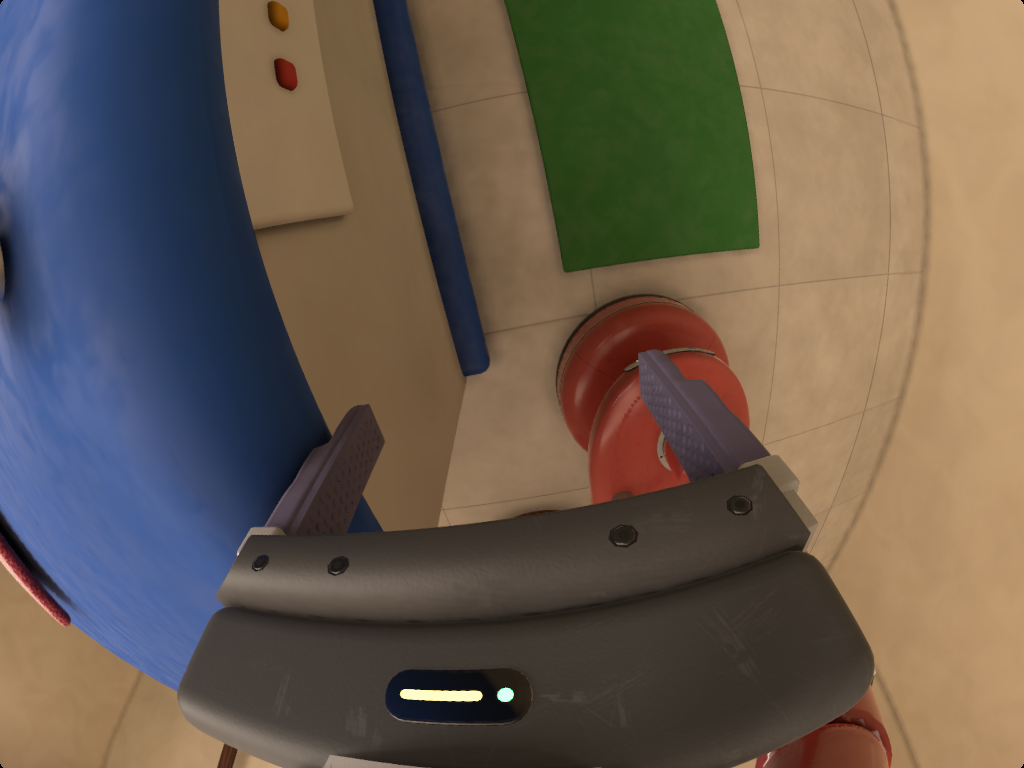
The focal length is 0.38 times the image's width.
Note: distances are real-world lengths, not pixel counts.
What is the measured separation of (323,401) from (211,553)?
24.6cm

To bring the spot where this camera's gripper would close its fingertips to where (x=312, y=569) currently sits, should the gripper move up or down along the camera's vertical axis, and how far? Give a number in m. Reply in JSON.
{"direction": "down", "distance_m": 0.028}

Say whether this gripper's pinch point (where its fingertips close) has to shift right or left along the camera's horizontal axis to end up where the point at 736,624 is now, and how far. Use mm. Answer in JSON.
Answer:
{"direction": "right", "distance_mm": 32}

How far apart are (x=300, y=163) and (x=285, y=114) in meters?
0.054

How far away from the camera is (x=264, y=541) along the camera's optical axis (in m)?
0.068

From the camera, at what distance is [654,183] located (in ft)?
2.672

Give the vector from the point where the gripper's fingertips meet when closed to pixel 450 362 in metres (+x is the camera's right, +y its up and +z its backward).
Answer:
(-0.139, 0.056, -0.729)

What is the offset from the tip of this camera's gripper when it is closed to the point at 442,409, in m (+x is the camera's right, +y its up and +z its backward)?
(-0.132, -0.043, -0.587)

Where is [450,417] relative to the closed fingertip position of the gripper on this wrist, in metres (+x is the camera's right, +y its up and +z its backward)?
(-0.124, -0.063, -0.637)

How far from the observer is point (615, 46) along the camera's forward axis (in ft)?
2.139

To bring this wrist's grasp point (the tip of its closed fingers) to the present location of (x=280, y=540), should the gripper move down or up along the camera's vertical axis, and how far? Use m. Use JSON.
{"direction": "down", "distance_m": 0.027}

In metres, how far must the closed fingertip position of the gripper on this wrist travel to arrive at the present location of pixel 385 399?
0.361

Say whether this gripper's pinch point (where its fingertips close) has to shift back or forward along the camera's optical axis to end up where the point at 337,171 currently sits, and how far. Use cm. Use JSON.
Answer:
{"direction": "forward", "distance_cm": 21.2}

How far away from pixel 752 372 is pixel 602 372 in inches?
23.48

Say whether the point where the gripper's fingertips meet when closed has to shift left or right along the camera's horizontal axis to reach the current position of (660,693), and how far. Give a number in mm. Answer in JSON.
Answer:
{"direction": "right", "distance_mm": 20}

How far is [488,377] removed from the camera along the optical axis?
107.4 centimetres

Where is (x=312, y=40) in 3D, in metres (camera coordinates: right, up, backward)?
(-0.239, 0.411, -0.283)

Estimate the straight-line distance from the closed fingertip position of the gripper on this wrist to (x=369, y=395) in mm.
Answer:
323

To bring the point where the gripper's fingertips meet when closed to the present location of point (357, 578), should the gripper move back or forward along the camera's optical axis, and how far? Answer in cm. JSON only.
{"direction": "back", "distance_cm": 9.6}

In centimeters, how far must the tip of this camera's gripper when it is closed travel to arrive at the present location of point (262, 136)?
29.9
